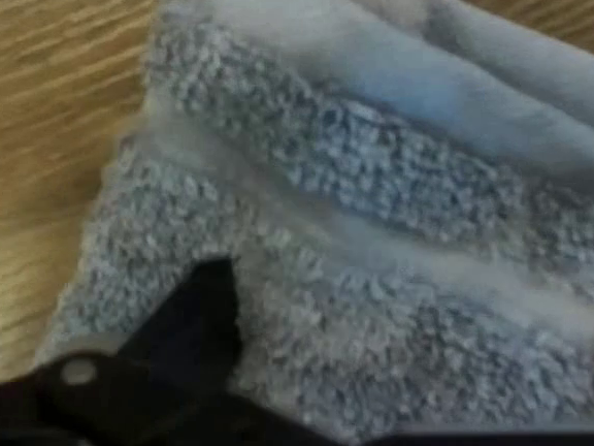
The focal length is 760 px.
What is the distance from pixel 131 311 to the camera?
145 millimetres

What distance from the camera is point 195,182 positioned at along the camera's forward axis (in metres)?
0.139

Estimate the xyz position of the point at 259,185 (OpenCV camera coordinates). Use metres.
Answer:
(-0.007, -0.007, 0.138)

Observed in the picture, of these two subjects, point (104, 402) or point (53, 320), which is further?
point (53, 320)

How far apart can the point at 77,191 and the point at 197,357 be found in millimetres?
55

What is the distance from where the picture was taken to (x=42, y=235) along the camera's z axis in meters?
0.160

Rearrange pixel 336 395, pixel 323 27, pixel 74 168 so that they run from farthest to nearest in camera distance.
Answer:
pixel 74 168, pixel 323 27, pixel 336 395

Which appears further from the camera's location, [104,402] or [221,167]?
[221,167]

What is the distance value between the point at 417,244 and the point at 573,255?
2.8 centimetres

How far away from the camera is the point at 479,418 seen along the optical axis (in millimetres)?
143

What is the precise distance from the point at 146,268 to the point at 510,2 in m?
0.085

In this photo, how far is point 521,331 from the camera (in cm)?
14.1

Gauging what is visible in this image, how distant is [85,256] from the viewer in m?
0.148

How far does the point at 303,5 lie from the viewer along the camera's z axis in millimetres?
125

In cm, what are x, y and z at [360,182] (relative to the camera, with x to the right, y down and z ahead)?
(1.1, -0.7, 13.2)

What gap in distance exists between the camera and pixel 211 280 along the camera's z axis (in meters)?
0.132

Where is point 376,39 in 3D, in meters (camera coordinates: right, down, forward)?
(0.013, -0.031, 0.125)

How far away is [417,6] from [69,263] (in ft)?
0.291

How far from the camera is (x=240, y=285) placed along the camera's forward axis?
14.1 centimetres

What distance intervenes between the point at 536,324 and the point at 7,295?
0.109 metres

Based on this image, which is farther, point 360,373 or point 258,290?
point 258,290

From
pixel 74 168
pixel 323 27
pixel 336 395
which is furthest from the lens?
pixel 74 168

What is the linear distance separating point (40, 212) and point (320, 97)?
0.221 feet
